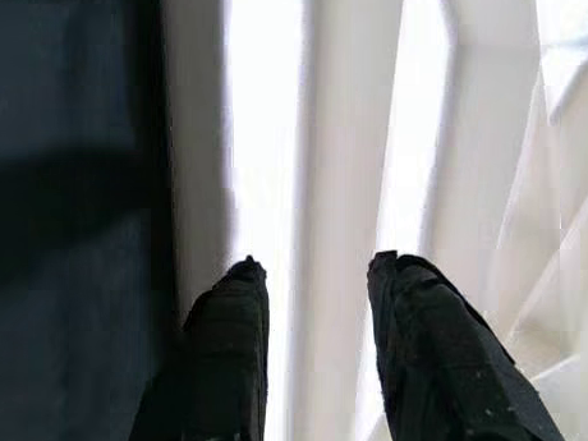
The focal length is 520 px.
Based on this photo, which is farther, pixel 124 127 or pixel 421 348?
pixel 124 127

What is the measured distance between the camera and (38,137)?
12.3 cm

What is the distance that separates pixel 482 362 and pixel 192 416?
0.124 ft

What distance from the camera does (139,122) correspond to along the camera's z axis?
0.445ft

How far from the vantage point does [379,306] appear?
0.301 ft

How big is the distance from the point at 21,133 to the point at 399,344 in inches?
3.88

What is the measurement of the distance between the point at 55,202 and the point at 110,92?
0.032m

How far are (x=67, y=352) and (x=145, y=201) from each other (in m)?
0.050

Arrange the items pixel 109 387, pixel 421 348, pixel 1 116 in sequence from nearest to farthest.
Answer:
pixel 421 348, pixel 1 116, pixel 109 387

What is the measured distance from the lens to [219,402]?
0.064 meters

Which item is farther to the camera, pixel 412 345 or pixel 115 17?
pixel 115 17

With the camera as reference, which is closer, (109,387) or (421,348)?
(421,348)

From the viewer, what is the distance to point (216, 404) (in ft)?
0.208

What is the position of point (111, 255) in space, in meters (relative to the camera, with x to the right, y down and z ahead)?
(-0.052, 0.010, 0.145)

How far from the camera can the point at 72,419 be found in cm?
15.6

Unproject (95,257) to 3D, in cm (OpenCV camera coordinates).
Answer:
(-5.6, 1.0, 14.2)

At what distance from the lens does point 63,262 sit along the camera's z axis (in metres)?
0.137

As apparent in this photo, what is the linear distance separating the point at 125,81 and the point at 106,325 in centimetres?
7.2

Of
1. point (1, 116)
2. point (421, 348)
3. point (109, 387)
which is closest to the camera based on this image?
point (421, 348)

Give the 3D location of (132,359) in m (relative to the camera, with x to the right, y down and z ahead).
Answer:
(-0.052, 0.045, 0.163)

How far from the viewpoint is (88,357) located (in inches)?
6.00

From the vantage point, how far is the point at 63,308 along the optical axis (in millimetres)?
141
